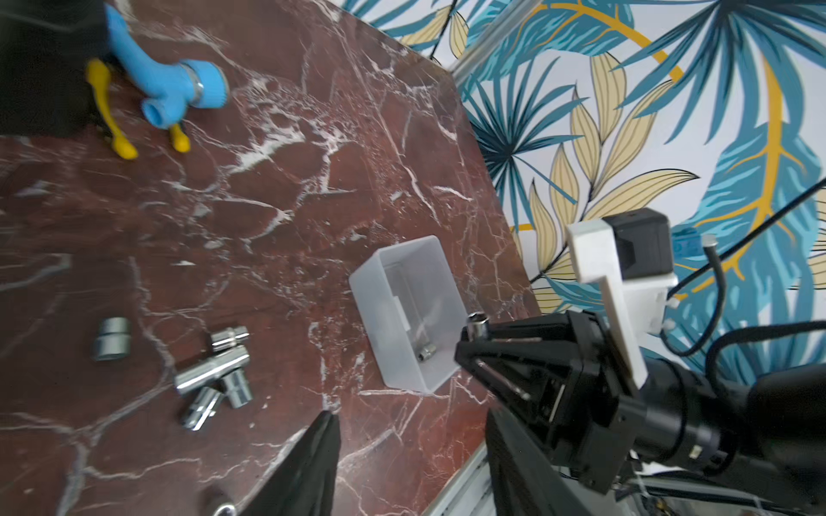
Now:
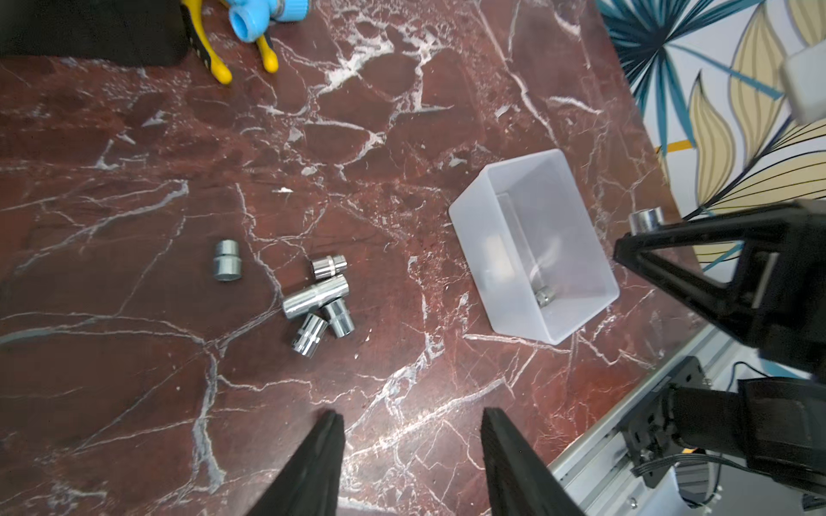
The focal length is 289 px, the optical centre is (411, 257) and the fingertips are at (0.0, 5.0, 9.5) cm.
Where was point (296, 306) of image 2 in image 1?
[190, 381]
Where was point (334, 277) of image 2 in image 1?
[234, 348]
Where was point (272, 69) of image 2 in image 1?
[182, 150]
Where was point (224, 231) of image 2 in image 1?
[110, 306]
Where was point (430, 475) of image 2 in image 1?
out of view
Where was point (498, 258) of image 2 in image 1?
[387, 323]
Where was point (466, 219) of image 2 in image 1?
[363, 288]
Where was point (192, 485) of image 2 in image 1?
out of view
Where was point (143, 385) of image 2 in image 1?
out of view
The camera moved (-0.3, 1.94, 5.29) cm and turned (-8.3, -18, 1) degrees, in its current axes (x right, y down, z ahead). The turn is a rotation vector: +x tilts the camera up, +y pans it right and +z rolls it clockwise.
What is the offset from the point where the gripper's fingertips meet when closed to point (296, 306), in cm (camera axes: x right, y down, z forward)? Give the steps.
Same point in image 1: (190, 381)
Lens distortion: small
Corrected for the turn = (190, 381) rotated by (8.3, 18, -1) degrees = (317, 321)
Parallax in x = 317 - 296 = 21 px
Pixels from centre = 317 - 411 = -94 px
Depth = (focal length * move right - pixels from centre * move ahead) / parallax = (289 * (-0.3) - (-94) * 5.29) / 21 = (-86.7 - (-497.26)) / 21 = 410.56 / 21 = 19.6 cm
Right of the camera: about -7.7 cm
Down from the camera: about 3.1 cm
From the fingertips = (right, down, depth) - fingertips = (-7.7, 3.1, 19.6) - (0.0, 5.0, 9.5) = (-7.7, -1.9, 10.1) cm
If I closed now, would that point be between the fingertips? no
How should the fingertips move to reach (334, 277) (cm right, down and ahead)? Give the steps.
Same point in image 1: (234, 348)
Lens distortion: small, but non-square pixels can throw off triangulation
Depth: about 22.3 cm
Right of the camera = (x - centre x) * depth / focal length = (334 - 411) * 22.3 / 289 = -5.9 cm
Down from the camera = (y - centre y) * depth / focal length = (277 - 257) * 22.3 / 289 = 1.5 cm
From the fingertips = (right, down, depth) - fingertips = (-5.9, 1.5, 22.3) - (0.0, 5.0, 9.5) = (-5.9, -3.5, 12.8) cm
If I closed now, would that point be between the fingertips? no
